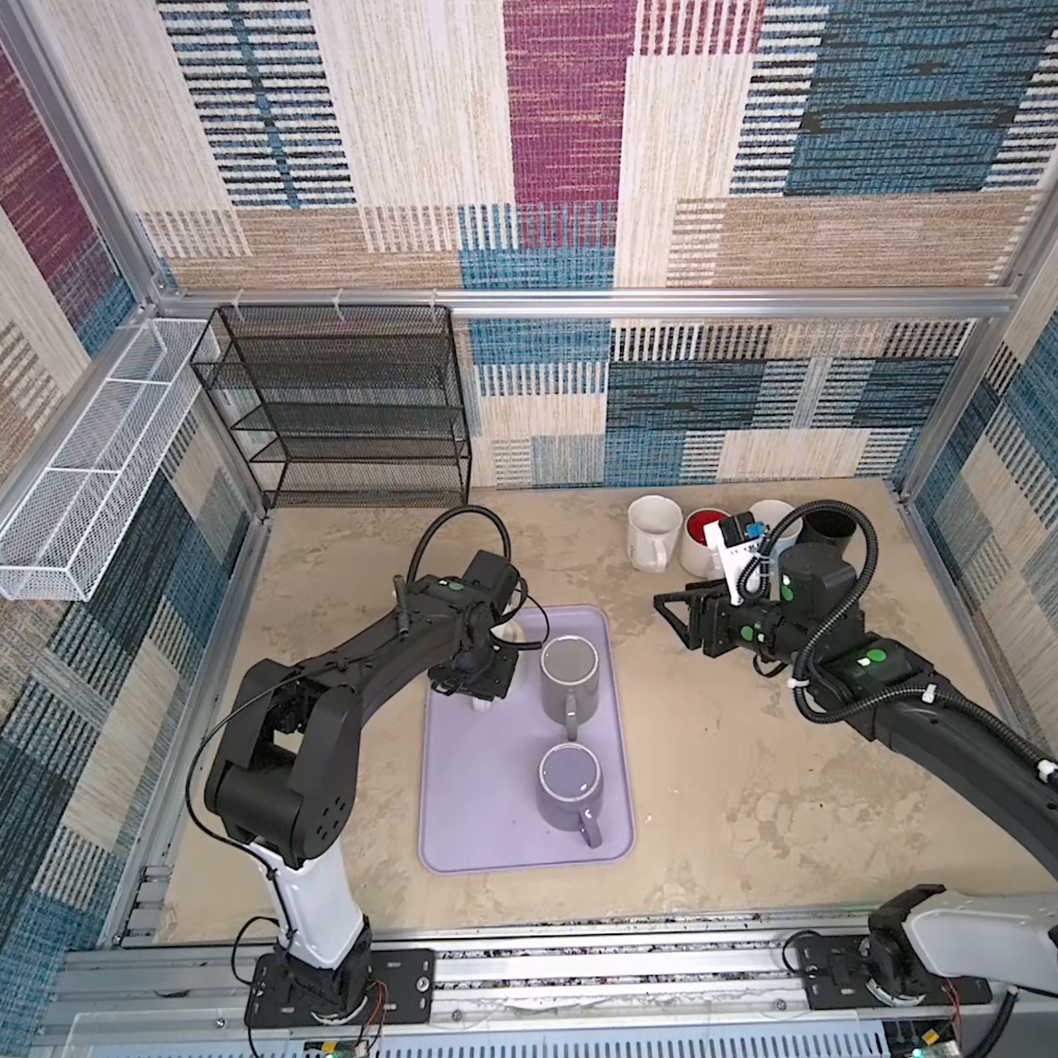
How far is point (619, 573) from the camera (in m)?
1.11
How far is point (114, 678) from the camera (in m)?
0.87
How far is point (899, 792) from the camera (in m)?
0.88
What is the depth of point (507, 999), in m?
0.74
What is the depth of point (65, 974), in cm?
76.9
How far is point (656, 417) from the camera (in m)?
1.16
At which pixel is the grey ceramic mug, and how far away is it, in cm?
(569, 662), 88.1 cm
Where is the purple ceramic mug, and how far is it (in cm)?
(571, 778), 80.9 cm
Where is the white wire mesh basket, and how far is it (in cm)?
(70, 529), 72.9 cm
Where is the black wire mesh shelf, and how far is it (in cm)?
(329, 407), 112.8 cm
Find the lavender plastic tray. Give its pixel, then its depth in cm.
(479, 767), 92.9 cm
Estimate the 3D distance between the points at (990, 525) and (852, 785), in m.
0.48
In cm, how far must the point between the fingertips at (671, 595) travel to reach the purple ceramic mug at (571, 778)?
24.9
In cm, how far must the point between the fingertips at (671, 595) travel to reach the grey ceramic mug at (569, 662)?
16.9
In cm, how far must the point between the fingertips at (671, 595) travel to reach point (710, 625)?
10.5
